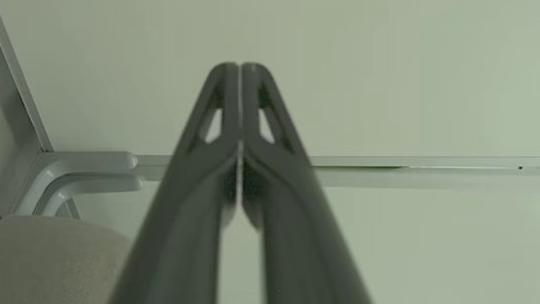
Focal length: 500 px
The depth of the spot at pixel (x=388, y=139) is 35 inches.
Between the spot at pixel (x=294, y=63) and the spot at pixel (x=510, y=300), the object deeper in the scene is the spot at pixel (x=510, y=300).
The spot at pixel (x=526, y=238) has a depth from the camera of 39 inches.
The camera is separated from the spot at pixel (x=387, y=294) by 43 inches.
